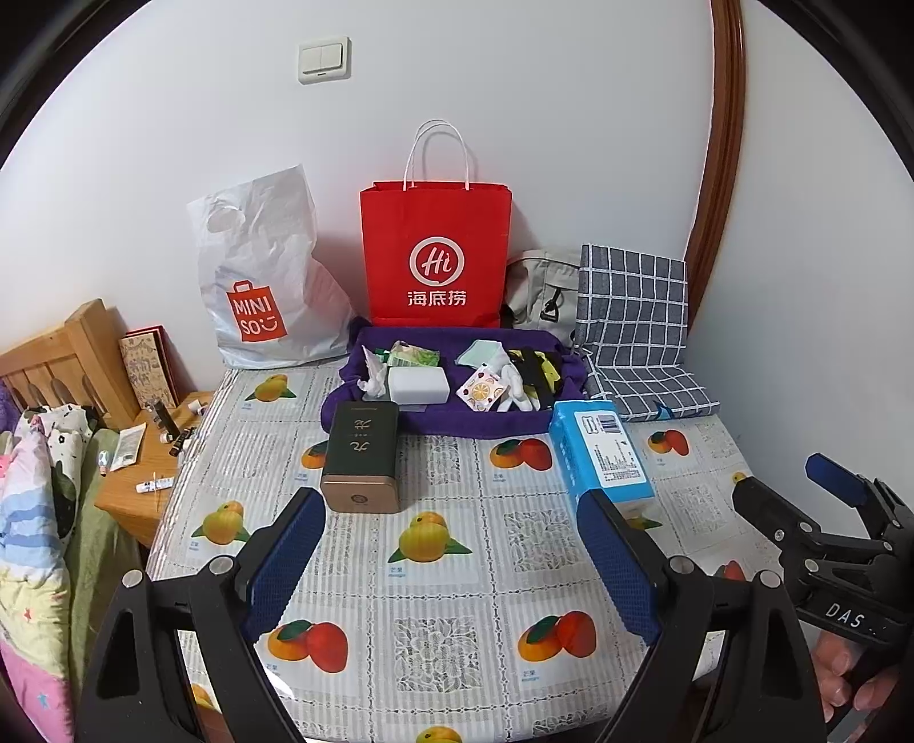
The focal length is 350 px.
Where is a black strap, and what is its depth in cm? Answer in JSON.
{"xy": [534, 372], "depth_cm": 51.3}
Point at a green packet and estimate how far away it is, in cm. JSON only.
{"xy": [413, 353], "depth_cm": 53.8}
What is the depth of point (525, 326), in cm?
62.9
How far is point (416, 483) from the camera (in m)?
0.413
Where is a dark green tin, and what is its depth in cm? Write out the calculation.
Position in the image: (361, 455)
Edge pixels: (325, 457), (396, 457)
Size in pixels = 396 - 325 = 71 px
Actual size: about 7.7 cm
Depth = focal length * actual size / size in pixels = 350 * 7.7 / 71 = 38.0 cm
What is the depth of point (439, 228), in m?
0.485
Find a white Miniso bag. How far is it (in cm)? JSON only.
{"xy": [263, 275], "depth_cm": 41.2}
